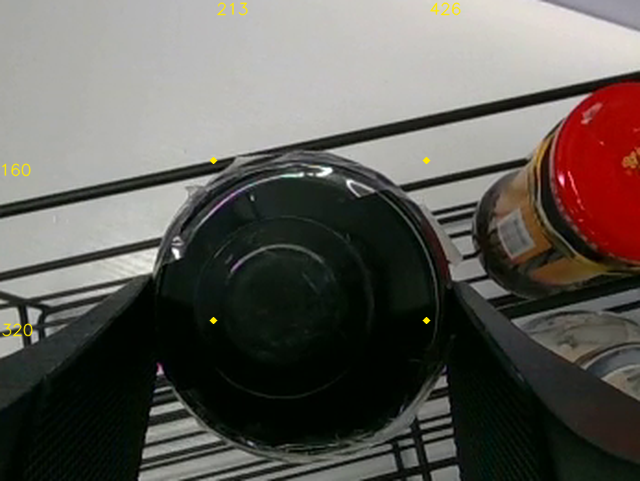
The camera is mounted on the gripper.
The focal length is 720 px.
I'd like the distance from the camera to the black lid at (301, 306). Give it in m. 0.13
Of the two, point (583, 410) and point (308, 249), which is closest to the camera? point (583, 410)
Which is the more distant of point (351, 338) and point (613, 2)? point (613, 2)
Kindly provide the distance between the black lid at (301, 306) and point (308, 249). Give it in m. 0.01
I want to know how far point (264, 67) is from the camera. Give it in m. 0.54
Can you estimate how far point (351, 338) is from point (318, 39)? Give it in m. 0.45
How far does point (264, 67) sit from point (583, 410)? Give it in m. 0.49
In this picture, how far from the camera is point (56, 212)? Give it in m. 0.51
